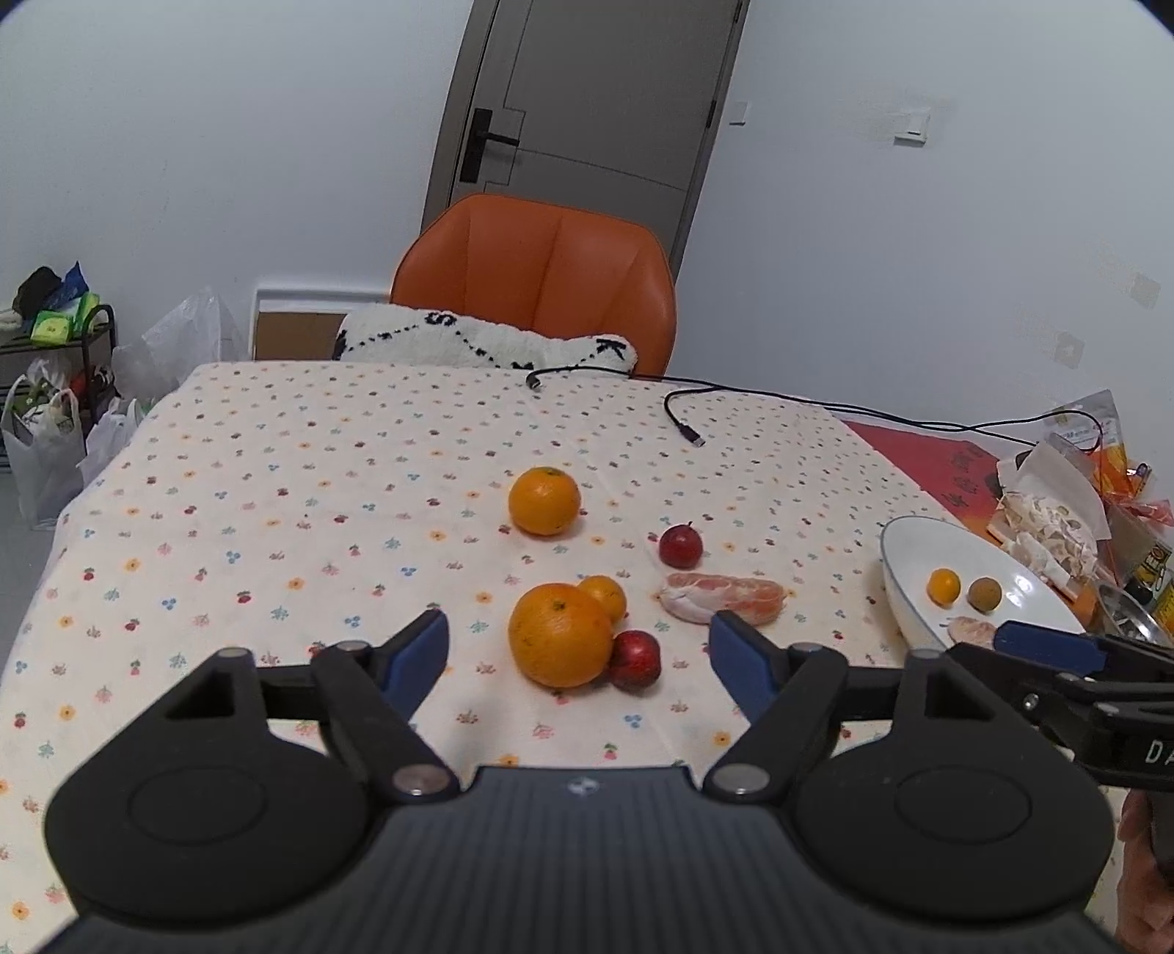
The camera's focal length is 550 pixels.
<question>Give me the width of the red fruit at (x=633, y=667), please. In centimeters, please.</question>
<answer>Around 2.1 cm.</answer>
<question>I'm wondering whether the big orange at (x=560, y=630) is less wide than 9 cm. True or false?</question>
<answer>True.</answer>
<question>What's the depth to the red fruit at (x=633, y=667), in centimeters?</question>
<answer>Around 21.0 cm.</answer>
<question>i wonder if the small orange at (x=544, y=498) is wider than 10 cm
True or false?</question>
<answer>False.</answer>
